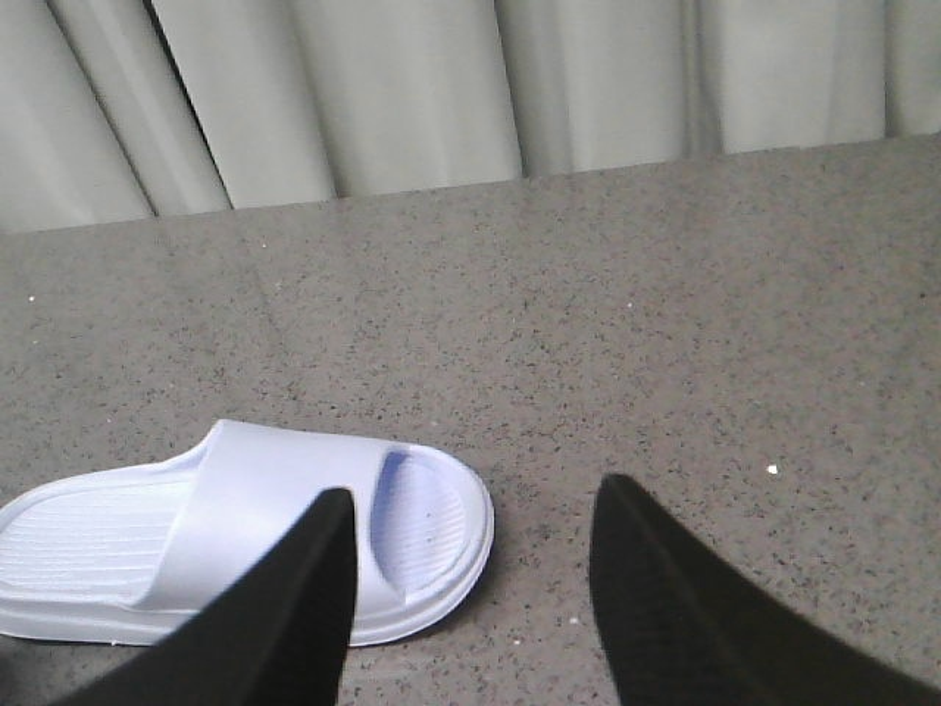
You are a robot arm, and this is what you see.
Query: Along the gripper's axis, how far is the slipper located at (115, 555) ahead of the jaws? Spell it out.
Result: one hundred seventy-three millimetres
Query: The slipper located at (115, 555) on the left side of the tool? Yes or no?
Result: yes
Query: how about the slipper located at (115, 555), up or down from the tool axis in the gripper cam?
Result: down
